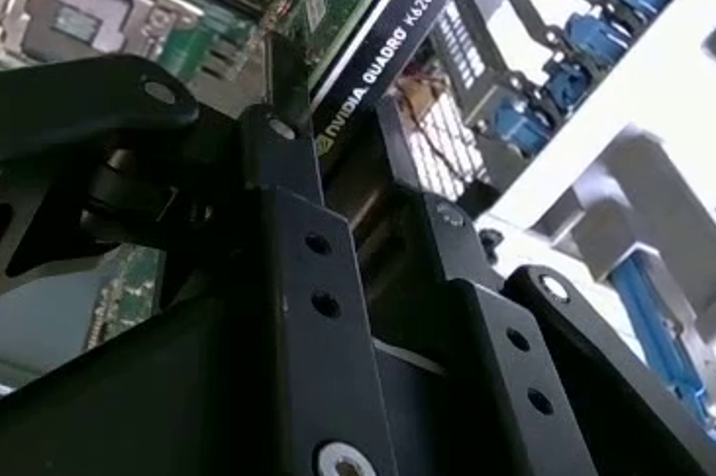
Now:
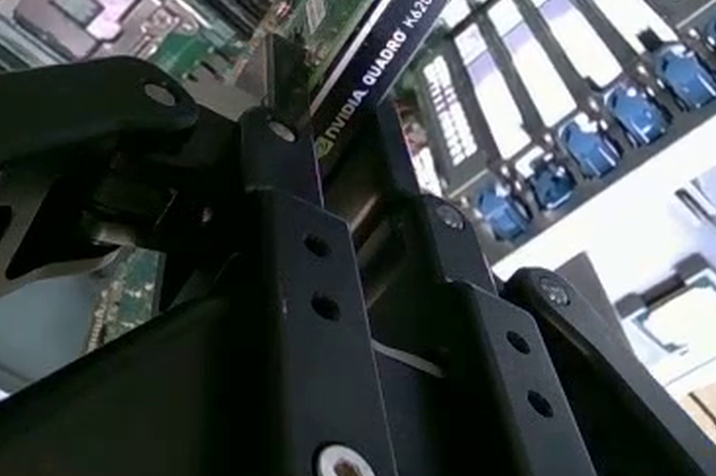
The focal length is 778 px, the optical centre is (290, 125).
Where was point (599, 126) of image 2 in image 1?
[604, 10]
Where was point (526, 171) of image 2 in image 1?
[539, 78]
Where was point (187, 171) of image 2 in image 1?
on the gripper
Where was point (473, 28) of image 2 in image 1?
out of view
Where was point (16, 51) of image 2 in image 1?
hidden
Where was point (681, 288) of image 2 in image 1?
out of view
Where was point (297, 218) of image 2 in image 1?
on the gripper
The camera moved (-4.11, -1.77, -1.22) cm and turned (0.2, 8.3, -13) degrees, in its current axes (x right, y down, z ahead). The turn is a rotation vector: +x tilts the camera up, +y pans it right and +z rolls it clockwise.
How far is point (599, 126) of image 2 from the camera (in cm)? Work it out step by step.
Match in image 1: (604, 10)
Lens distortion: small
With the camera's turn undone = (604, 10) rotated by (-0.2, -8.3, 13) degrees = (496, 76)
Parallax in x = 496 - 599 = -103 px
Pixels from centre = 496 - 290 = 206 px
Depth = (focal length × move right - pixels from centre × move ahead) / parallax = (778 × (-4.11) - 206 × (-1.22)) / (-103) = (-3197.58 - (-251.32)) / (-103) = -2946.26 / (-103) = 28.6 cm
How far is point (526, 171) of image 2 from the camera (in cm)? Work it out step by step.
Match in image 1: (539, 78)
Lens distortion: small
With the camera's turn undone = (539, 78) rotated by (-0.2, -8.3, 13) degrees = (424, 125)
Parallax in x = 424 - 526 = -102 px
Pixels from centre = 424 - 290 = 134 px
Depth = (focal length × move right - pixels from centre × move ahead) / parallax = (778 × (-4.11) - 134 × (-1.22)) / (-102) = (-3197.58 - (-163.48)) / (-102) = -3034.1 / (-102) = 29.7 cm
